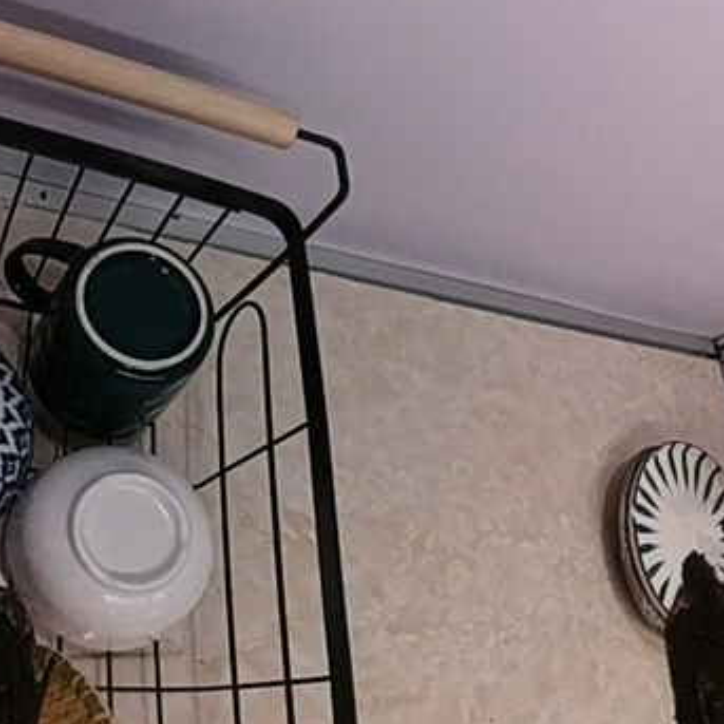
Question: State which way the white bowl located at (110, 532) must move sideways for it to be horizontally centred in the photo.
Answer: right

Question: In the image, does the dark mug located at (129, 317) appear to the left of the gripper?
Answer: yes

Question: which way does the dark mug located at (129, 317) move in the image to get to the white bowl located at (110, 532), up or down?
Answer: down

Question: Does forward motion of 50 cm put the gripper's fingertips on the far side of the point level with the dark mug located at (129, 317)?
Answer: yes

